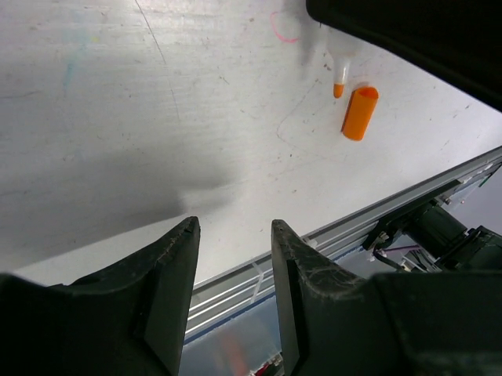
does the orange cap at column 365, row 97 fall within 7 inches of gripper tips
Yep
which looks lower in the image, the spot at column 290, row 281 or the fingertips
The spot at column 290, row 281
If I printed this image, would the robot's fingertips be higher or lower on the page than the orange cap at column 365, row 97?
Lower
